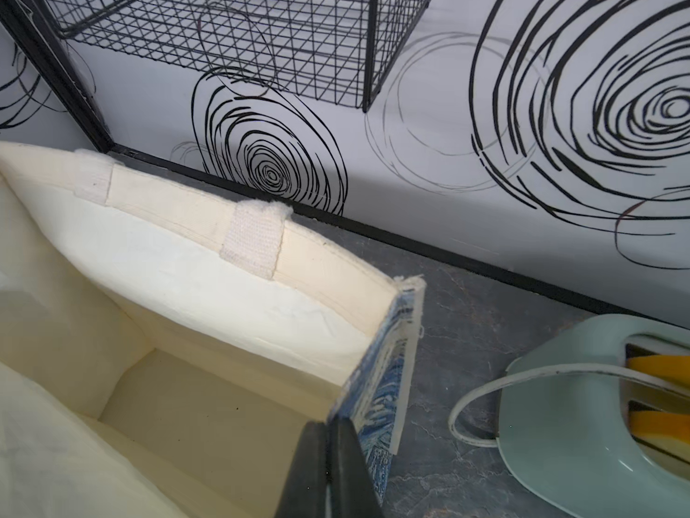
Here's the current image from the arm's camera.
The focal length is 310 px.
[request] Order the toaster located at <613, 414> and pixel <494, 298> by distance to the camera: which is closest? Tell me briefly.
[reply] I'd say the toaster located at <613, 414>.
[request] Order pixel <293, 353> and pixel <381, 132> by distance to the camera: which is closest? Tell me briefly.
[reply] I'd say pixel <293, 353>.
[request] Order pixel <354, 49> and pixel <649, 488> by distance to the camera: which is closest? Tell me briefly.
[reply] I'd say pixel <649, 488>.
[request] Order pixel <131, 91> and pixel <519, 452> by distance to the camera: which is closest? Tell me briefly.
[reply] I'd say pixel <519, 452>.
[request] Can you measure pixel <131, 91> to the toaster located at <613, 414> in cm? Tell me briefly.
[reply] The distance is about 78.1 cm.
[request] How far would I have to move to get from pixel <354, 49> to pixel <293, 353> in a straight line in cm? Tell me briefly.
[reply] About 31.7 cm apart.
